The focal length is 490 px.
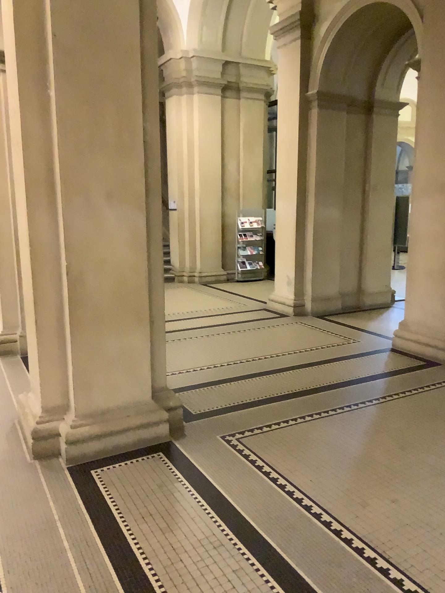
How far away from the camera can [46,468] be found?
3139 mm

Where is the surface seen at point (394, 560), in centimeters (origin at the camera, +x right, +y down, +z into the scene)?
(80, 126, 228)

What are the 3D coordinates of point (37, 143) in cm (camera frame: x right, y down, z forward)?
(-117, -93, 313)

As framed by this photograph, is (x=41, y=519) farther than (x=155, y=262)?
No

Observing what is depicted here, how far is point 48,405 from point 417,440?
101 inches

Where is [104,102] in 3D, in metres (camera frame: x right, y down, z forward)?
(-0.73, -1.17, 3.06)

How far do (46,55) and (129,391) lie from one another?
2.23 m

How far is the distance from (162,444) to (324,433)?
45.8 inches

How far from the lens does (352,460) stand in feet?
10.3

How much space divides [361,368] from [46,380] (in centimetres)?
301

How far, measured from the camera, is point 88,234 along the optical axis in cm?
313

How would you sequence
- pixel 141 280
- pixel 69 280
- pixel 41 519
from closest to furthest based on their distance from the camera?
pixel 41 519 < pixel 69 280 < pixel 141 280

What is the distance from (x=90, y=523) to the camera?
2.56 metres

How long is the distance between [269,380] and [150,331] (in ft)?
5.17

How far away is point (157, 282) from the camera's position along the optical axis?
3.53 m

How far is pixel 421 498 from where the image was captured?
2.77 m

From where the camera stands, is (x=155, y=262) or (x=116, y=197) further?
(x=155, y=262)

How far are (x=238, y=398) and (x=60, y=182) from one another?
2.27 meters

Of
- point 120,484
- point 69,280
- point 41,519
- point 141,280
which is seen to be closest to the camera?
point 41,519

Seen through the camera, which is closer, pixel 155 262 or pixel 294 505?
pixel 294 505

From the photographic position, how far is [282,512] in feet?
8.68

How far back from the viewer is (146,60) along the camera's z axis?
10.4 ft

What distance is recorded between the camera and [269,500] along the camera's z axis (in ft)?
9.02
